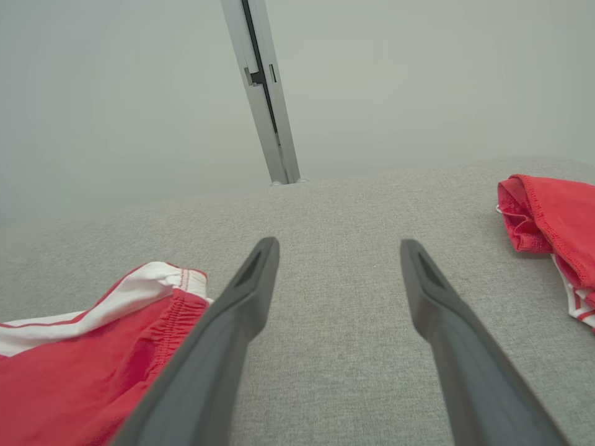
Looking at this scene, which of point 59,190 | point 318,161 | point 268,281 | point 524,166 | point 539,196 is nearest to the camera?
point 268,281

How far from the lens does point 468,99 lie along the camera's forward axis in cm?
62.2

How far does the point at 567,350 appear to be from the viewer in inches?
6.90

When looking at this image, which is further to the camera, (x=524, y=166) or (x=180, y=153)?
(x=180, y=153)

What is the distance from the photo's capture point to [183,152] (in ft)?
2.51

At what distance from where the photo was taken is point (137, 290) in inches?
8.58

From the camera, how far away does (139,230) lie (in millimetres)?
407

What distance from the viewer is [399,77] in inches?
24.28

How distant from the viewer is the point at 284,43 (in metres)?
0.61

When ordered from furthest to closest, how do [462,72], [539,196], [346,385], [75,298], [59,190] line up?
[59,190], [462,72], [75,298], [539,196], [346,385]

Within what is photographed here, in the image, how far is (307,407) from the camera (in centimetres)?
18.5

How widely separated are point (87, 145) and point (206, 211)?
56.3cm

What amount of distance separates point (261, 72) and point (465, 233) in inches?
21.62

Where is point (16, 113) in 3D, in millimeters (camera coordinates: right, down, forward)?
(-666, -260, 755)

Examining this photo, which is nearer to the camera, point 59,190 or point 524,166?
point 524,166

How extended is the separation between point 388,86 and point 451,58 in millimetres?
135

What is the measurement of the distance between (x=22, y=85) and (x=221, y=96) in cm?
45.7

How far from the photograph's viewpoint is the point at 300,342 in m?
0.22

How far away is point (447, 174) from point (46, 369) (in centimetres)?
45.1

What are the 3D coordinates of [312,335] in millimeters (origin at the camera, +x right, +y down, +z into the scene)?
(11, 82, 223)

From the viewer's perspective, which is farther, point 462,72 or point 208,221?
point 462,72

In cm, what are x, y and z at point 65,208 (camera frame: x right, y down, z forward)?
(-64.5, -4.1, 89.7)
